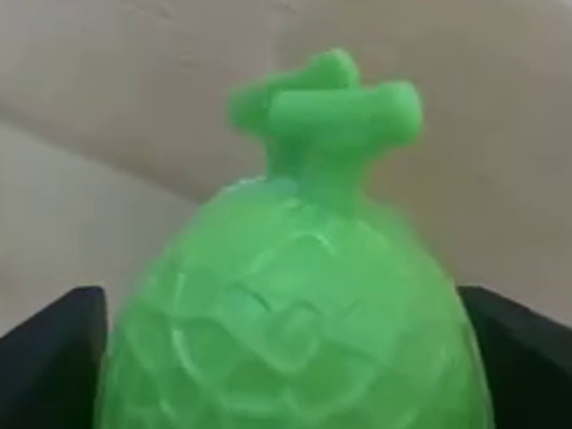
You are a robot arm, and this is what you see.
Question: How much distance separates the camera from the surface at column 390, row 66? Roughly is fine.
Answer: Roughly 4 inches

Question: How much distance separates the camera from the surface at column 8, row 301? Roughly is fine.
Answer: Roughly 5 inches

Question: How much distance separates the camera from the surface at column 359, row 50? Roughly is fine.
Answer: Roughly 4 inches

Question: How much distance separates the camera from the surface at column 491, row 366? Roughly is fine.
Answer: Roughly 4 inches

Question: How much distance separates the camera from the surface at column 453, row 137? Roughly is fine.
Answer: Roughly 4 inches

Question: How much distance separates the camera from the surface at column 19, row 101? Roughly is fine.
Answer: Roughly 4 inches

